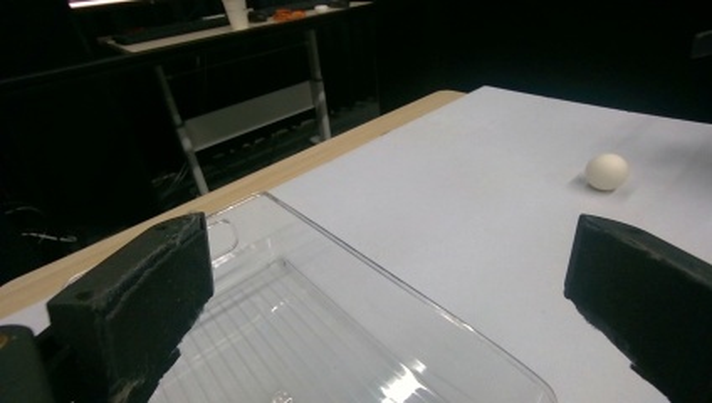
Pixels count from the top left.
> Measure the width of the ball from the image.
4.1 centimeters
